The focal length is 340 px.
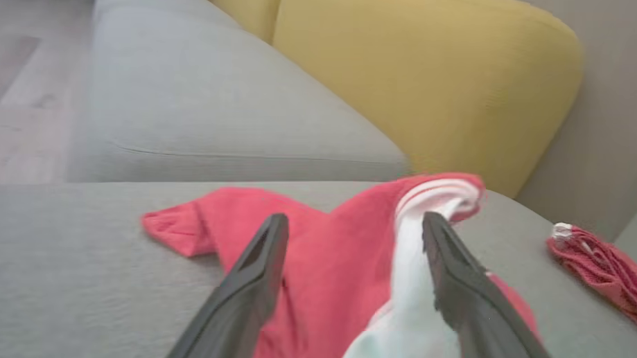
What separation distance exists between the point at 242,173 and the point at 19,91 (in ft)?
3.796

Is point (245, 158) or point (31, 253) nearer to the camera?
point (31, 253)

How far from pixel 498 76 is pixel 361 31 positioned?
17.74 inches

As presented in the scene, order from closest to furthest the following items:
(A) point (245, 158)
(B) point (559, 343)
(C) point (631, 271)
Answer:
(B) point (559, 343) < (C) point (631, 271) < (A) point (245, 158)

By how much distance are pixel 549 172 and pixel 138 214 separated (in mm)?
846

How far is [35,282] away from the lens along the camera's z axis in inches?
7.89

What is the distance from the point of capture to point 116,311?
0.195 m

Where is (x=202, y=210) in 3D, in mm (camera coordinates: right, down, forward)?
(-81, 22, 249)

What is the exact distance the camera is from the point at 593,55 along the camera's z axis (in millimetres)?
680

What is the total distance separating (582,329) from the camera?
0.949 feet

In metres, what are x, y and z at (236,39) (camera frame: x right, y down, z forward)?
(-0.248, -0.424, 1.083)

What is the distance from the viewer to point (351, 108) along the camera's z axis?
0.872 meters

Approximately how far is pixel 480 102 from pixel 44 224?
0.647 metres

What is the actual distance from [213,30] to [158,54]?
1.295 feet

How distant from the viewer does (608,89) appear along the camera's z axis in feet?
2.158

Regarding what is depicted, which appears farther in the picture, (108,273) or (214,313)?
(108,273)

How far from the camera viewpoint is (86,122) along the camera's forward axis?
0.510m

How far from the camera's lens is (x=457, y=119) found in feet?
2.145

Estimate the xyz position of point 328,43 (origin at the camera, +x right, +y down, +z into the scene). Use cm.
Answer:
(3.4, -42.2, 107.9)

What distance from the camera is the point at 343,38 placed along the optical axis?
1.009 metres

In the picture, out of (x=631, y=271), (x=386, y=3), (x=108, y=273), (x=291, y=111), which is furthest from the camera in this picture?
(x=386, y=3)

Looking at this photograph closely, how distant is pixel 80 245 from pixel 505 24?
0.693 m

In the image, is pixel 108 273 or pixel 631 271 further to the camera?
pixel 631 271
